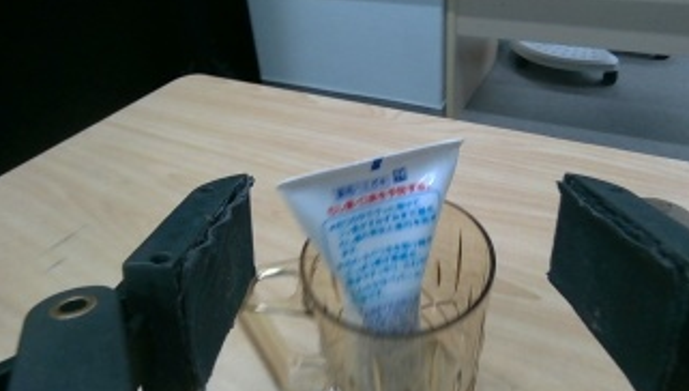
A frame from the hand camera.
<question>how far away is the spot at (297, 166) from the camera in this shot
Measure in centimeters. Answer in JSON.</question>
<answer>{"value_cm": 42.1}</answer>
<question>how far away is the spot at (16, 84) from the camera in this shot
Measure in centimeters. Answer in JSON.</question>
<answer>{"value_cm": 115.4}</answer>
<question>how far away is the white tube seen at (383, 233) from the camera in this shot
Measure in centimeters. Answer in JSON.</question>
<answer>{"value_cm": 15.1}</answer>
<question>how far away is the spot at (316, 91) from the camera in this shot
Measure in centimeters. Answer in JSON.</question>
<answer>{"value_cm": 173.0}</answer>
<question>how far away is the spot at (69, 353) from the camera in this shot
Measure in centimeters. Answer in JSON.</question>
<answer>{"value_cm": 5.7}</answer>
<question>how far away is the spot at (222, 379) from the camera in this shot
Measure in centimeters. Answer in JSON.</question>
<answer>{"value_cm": 26.4}</answer>
